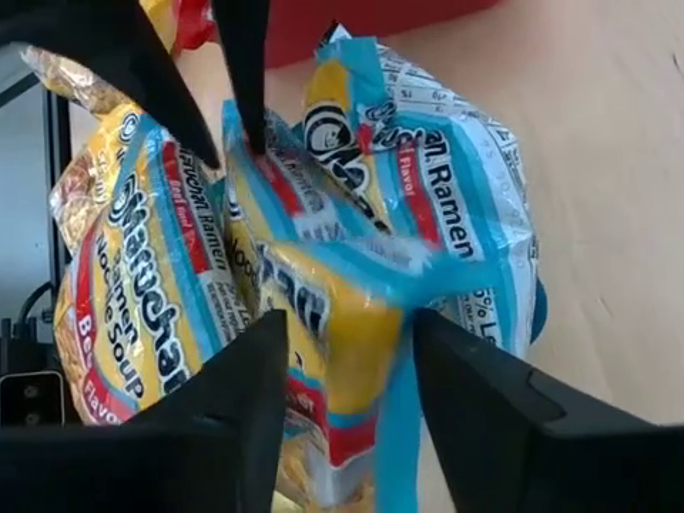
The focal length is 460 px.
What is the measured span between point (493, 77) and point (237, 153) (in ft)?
0.518

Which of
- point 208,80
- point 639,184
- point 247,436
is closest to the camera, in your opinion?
point 247,436

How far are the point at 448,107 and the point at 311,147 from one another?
0.134ft

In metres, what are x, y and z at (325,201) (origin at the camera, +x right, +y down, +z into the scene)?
(-0.005, -0.015, 0.130)

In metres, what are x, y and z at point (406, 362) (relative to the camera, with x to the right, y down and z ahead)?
(0.015, 0.025, 0.109)

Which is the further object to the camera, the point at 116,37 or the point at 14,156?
the point at 14,156

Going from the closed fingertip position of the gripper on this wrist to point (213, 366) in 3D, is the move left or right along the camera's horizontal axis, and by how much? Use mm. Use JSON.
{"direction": "left", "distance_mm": 25}

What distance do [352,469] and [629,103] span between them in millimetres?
208

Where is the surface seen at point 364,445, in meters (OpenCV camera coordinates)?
(0.005, 0.046, 0.114)

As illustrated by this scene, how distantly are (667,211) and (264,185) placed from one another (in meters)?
0.179

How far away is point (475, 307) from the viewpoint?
0.110 metres

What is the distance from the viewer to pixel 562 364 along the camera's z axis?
216mm

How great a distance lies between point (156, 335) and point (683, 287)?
0.213 meters

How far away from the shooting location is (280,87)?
30.2cm

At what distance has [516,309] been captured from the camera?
0.112 metres

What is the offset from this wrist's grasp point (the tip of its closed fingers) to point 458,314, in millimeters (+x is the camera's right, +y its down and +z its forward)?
(23, -5, 2)

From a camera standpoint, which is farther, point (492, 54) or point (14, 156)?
point (14, 156)

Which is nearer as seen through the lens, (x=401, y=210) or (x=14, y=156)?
(x=401, y=210)

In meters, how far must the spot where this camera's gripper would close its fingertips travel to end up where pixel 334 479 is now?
0.038

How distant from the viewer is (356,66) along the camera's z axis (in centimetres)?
13.5

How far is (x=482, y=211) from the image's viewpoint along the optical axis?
113 millimetres

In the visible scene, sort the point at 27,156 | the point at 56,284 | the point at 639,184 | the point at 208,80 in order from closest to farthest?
the point at 639,184 < the point at 208,80 < the point at 56,284 < the point at 27,156

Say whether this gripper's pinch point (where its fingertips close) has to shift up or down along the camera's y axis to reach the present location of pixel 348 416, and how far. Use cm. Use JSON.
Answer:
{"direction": "down", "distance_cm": 1.9}

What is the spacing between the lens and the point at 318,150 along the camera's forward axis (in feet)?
0.451

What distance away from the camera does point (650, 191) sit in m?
0.213

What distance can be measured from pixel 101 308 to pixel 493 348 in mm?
147

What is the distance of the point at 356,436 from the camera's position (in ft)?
0.365
